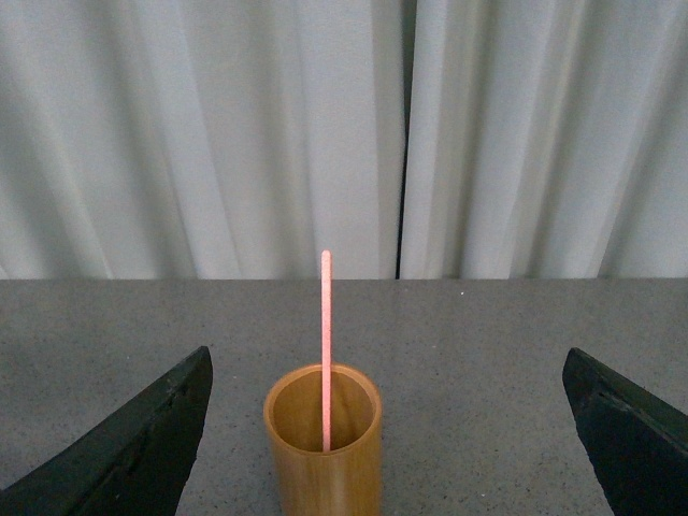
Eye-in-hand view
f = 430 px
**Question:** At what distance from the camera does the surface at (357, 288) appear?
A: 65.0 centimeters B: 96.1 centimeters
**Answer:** A: 65.0 centimeters

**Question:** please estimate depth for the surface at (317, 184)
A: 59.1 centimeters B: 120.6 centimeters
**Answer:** A: 59.1 centimeters

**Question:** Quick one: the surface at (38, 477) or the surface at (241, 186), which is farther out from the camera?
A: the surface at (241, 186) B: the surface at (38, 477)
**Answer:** A: the surface at (241, 186)

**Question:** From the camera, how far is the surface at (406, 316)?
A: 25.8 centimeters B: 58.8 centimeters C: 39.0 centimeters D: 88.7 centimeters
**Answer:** B: 58.8 centimeters

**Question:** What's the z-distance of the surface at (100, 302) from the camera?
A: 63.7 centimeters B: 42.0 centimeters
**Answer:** A: 63.7 centimeters

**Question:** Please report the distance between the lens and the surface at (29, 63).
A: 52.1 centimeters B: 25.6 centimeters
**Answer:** A: 52.1 centimeters

